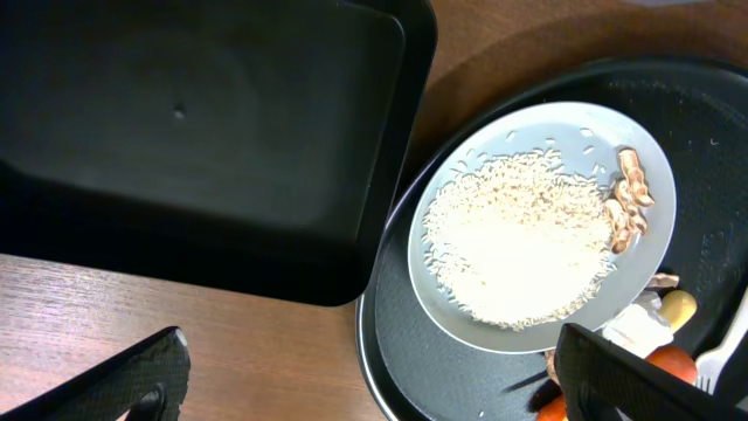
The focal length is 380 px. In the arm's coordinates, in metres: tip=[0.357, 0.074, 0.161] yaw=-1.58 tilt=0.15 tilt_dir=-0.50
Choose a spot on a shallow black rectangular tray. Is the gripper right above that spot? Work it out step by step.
Shallow black rectangular tray: pixel (200, 129)
Where the gripper would land: (356, 180)
Gap right in the image ≈ -0.096 m
Gap up in the image ≈ 0.035 m
Image right, in the arm's axes = (cos(yaw), sin(yaw)) = (cos(-1.58), sin(-1.58)) = (-0.009, -1.000)
Image up, in the arm's axes = (-sin(yaw), cos(yaw)) = (1.000, -0.009)
Move = gap right × image right + gap up × image up = -0.096 × (-0.009, -1.000) + 0.035 × (1.000, -0.009) = (0.036, 0.096) m
Goal = tip + move = (0.357, 0.074) + (0.036, 0.096) = (0.393, 0.170) m
Length of the move = √(0.036² + 0.096²) = 0.103 m
Lined up (within 0.02 m)? 0.103 ≥ 0.02, so no
